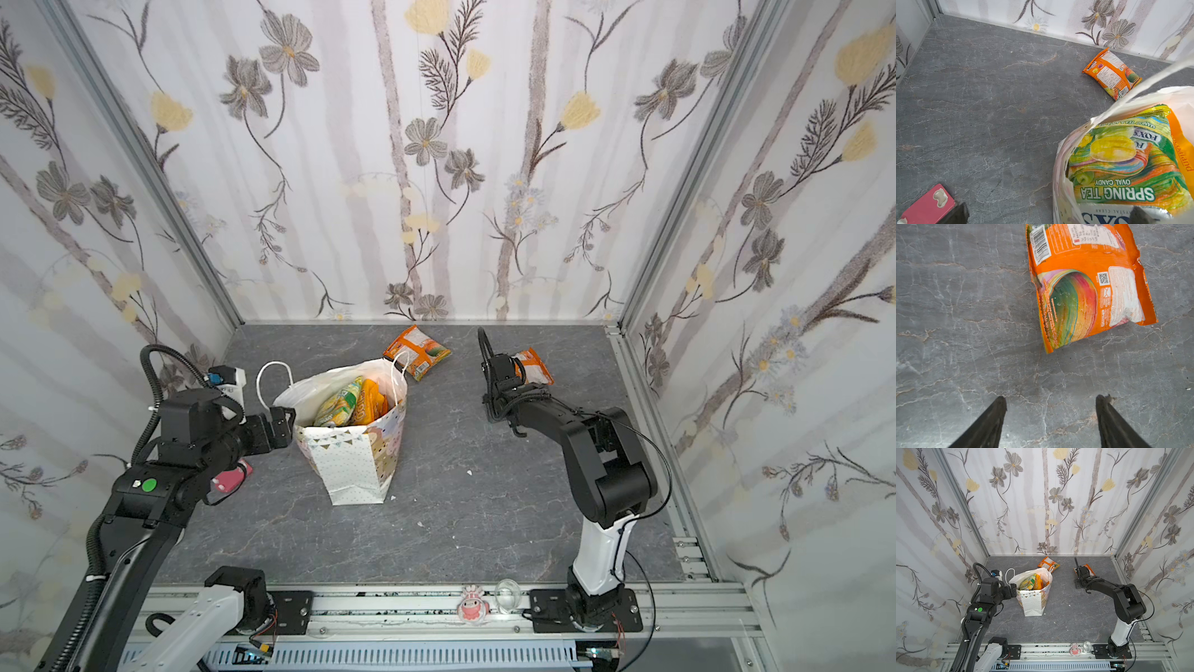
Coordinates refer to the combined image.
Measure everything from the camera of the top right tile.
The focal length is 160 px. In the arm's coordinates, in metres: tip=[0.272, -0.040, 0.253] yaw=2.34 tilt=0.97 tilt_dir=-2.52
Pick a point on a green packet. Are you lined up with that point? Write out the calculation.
Green packet: at (1125, 158)
Where the gripper would land if lowered straight down: (1019, 213)
Error right in the picture ≈ 0.097 m
Error up in the picture ≈ 0.050 m
Picture right, in the arm's axes = (cos(yaw), sin(yaw)) = (cos(2.34), sin(2.34)) = (-0.696, 0.718)
Picture up, in the arm's axes = (-sin(yaw), cos(yaw)) = (-0.718, -0.696)
Move = error right × picture right + error up × picture up = 0.097 × (-0.696, 0.718) + 0.050 × (-0.718, -0.696) = (-0.103, 0.035) m
New position = tip + move = (0.272, -0.040) + (-0.103, 0.035) = (0.169, -0.005) m
Length of the move = √((-0.103)² + 0.035²) = 0.109 m
Lined up (within 0.02 m)? 0.109 ≥ 0.02, so no
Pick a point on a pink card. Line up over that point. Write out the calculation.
Pink card: at (926, 211)
Where the gripper would land if lowered straight down: (1019, 213)
Error right in the picture ≈ -0.156 m
Error up in the picture ≈ 0.004 m
Picture right, in the arm's axes = (cos(yaw), sin(yaw)) = (cos(2.34), sin(2.34)) = (-0.696, 0.718)
Picture up, in the arm's axes = (-sin(yaw), cos(yaw)) = (-0.718, -0.696)
Move = error right × picture right + error up × picture up = -0.156 × (-0.696, 0.718) + 0.004 × (-0.718, -0.696) = (0.106, -0.115) m
New position = tip + move = (0.272, -0.040) + (0.106, -0.115) = (0.378, -0.155) m
Length of the move = √(0.106² + (-0.115)²) = 0.156 m
Lined up before the move (within 0.02 m)? 0.156 ≥ 0.02, so no
